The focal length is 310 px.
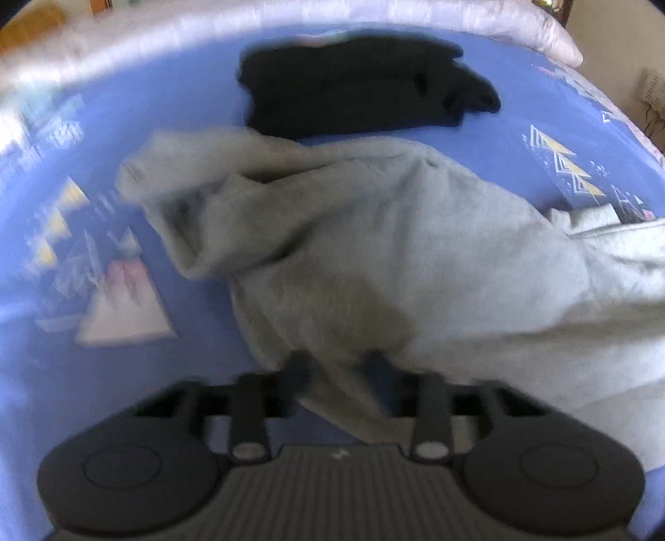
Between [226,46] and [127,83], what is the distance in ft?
0.666

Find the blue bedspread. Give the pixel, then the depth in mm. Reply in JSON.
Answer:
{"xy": [187, 359], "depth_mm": 163}

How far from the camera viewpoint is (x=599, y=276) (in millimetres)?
187

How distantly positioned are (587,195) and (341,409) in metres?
0.340

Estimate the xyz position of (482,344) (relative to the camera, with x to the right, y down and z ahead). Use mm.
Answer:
(81, 34, 159)

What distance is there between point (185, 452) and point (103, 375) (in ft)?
0.519

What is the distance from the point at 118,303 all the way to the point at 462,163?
311mm

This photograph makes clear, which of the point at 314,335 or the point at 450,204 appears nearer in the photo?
the point at 314,335

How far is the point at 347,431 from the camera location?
0.454ft

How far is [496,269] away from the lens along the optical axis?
0.576ft

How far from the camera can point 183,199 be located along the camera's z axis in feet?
0.625

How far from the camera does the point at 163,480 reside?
0.146 ft

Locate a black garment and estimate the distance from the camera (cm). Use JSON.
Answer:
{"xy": [358, 83], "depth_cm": 26.4}

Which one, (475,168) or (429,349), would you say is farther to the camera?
(475,168)

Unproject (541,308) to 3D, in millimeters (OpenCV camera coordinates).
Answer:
(130, 16, 168)

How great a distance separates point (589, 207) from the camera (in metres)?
0.243

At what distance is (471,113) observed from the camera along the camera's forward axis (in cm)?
31.3

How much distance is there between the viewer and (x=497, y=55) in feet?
1.533

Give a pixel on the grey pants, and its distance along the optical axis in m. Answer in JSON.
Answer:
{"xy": [374, 250], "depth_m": 0.176}

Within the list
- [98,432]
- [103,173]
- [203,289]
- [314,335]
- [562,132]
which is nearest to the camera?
[98,432]
